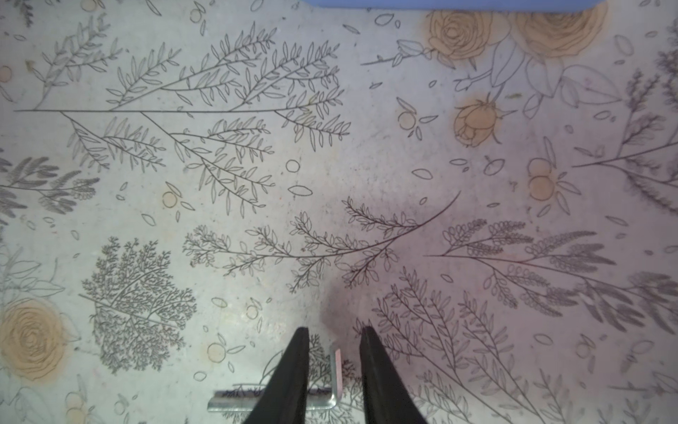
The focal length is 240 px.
[request] distance the spot at pixel (278, 219) and the loose L-shaped hex key at (337, 366)
Answer in a sentence.
[reply] The spot at pixel (278, 219) and the loose L-shaped hex key at (337, 366) are 7.0 centimeters apart.
[request] Range to the loose L-shaped hex key at (337, 366)? Answer in a sentence.
[reply] Relative to the camera, the loose L-shaped hex key at (337, 366) sits at a depth of 11.0 centimeters.
[request] How far does the camera sit from the spot at pixel (383, 295)? Answer in a sentence.
[reply] The spot at pixel (383, 295) appears at a camera distance of 10.8 centimeters.
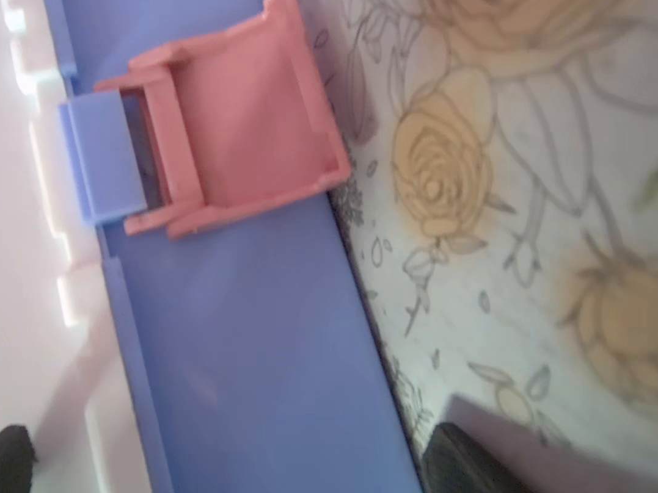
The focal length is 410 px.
[request] distance the spot at pixel (508, 195) and the spot at pixel (41, 121)
Answer in a sentence.
[reply] The spot at pixel (508, 195) and the spot at pixel (41, 121) are 10.3 centimeters apart.
[request] Range to the pink latch at (241, 125)? Answer in a sentence.
[reply] Relative to the camera, the pink latch at (241, 125) sits at a depth of 10.6 centimeters.
[request] How far does the camera sit from the spot at pixel (200, 231)? Answer in a sentence.
[reply] The spot at pixel (200, 231) appears at a camera distance of 10.3 centimeters.
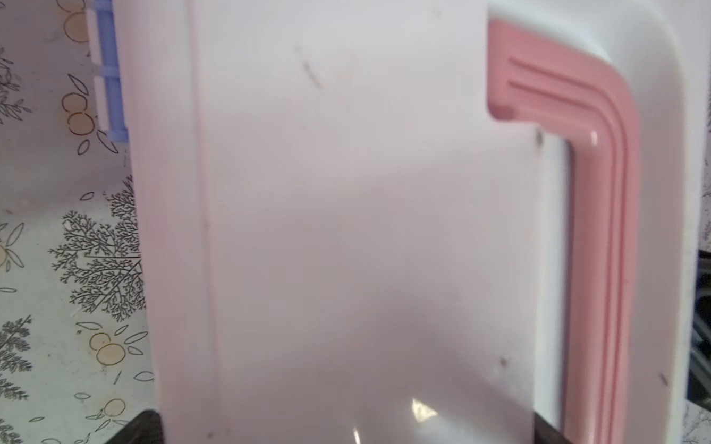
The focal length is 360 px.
[request] distance the smooth white lid at (341, 168) and the ribbed pink U-shaped handle at (601, 223)
Answer in a sentence.
[reply] The smooth white lid at (341, 168) and the ribbed pink U-shaped handle at (601, 223) are 6.8 centimeters apart.
[request] Range to the ribbed pink U-shaped handle at (601, 223)? Answer in a sentence.
[reply] Relative to the camera, the ribbed pink U-shaped handle at (601, 223) sits at a depth of 8.8 centimeters.
[request] How far does the camera sit from the smooth white lid at (341, 168)? Answer in a sentence.
[reply] The smooth white lid at (341, 168) appears at a camera distance of 5.8 centimeters.
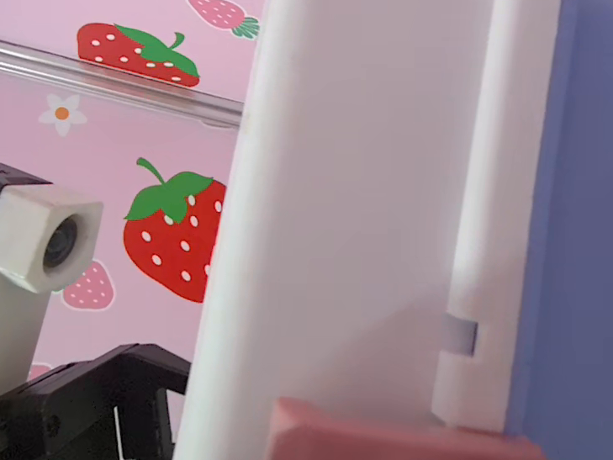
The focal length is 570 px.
[request] distance the spot at pixel (272, 259) and the spot at pixel (160, 27)
Answer in a sentence.
[reply] The spot at pixel (272, 259) and the spot at pixel (160, 27) are 68.4 centimeters apart.
[request] Range to the spot at pixel (362, 172)? Answer in a sentence.
[reply] Relative to the camera, the spot at pixel (362, 172) sits at a depth of 11.2 centimeters.
[request] How far does the camera sit from the spot at pixel (84, 400)? Answer in a sentence.
[reply] The spot at pixel (84, 400) appears at a camera distance of 23.5 centimeters.
